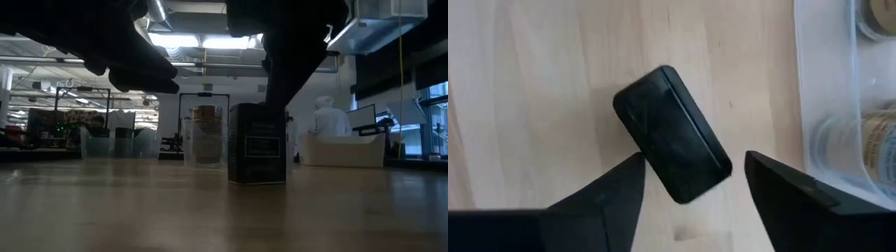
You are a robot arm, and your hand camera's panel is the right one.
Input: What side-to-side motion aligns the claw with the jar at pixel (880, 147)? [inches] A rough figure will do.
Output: right: 4 inches
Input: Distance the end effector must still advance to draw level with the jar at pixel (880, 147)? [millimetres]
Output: about 23 millimetres
